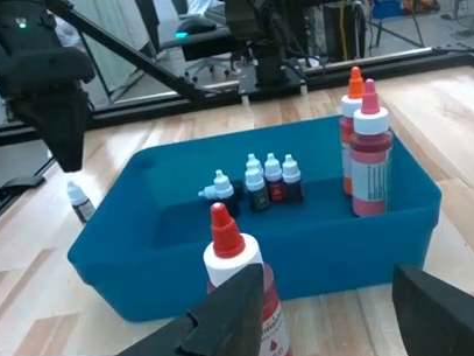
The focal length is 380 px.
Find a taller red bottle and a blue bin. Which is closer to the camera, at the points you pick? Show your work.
Taller red bottle: pixel (233, 251), depth ≈ 17.6 cm
Blue bin: pixel (333, 251), depth ≈ 25.3 cm
Depths: 17.6 < 25.3
Closer: taller red bottle
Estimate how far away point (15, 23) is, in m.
0.335
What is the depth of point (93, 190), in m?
0.489
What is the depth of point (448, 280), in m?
0.276
